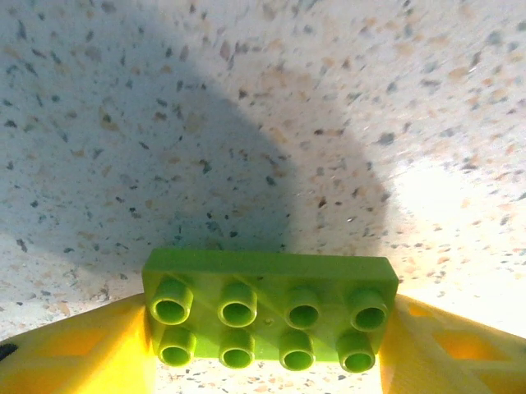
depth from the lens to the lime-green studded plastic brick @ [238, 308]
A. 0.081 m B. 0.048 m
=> A
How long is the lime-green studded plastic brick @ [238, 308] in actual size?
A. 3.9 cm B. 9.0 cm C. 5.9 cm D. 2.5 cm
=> C
